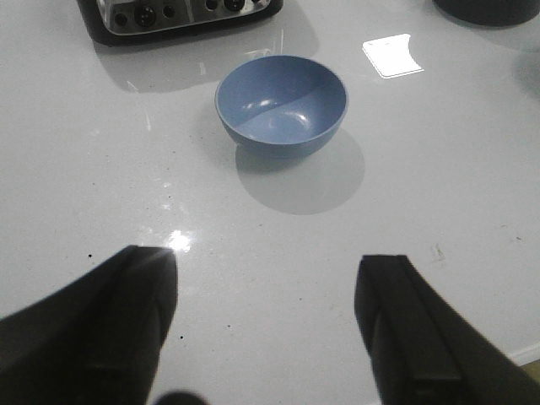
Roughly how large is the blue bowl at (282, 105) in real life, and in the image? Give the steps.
Physical size ≈ 13.0 cm
Opposite edges: (216, 106), (346, 106)
Apparent size = 346 - 216 = 130 px
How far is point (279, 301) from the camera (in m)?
0.348
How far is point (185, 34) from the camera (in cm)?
56.0
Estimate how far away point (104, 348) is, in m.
0.077
